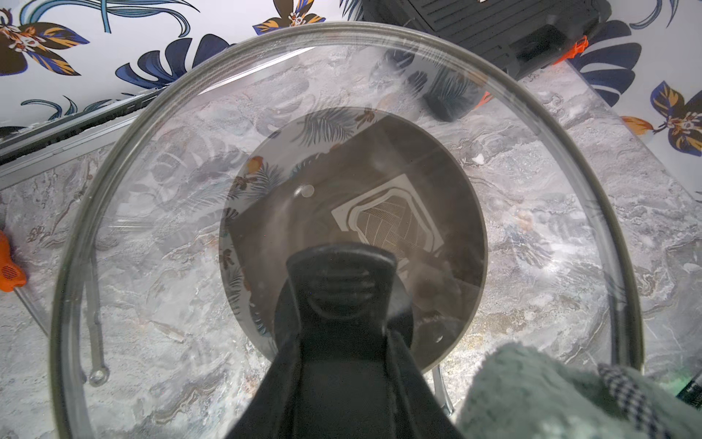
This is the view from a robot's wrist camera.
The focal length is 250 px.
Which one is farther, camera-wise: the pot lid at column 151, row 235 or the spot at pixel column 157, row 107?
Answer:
the pot lid at column 151, row 235
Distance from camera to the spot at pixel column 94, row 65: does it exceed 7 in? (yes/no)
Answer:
yes
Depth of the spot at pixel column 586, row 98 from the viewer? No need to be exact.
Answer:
18 in
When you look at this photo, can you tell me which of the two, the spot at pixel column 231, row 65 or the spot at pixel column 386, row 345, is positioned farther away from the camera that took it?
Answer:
the spot at pixel column 231, row 65
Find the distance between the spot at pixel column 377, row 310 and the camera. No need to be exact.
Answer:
3 in
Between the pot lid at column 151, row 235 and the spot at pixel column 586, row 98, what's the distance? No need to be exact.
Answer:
31 in
